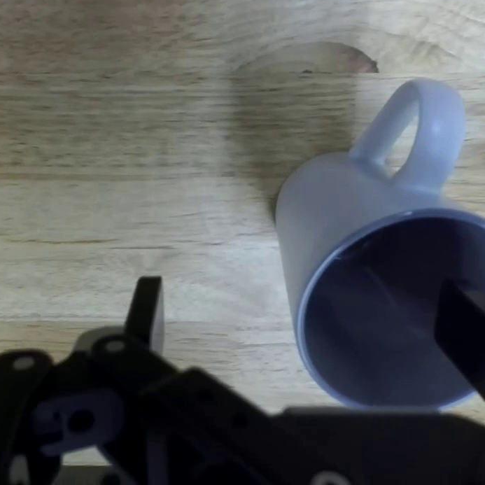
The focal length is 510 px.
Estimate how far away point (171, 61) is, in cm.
27.3
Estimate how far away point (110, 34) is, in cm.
26.8
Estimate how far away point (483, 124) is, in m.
0.28
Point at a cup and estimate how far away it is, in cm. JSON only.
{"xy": [362, 256], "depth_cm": 29.8}
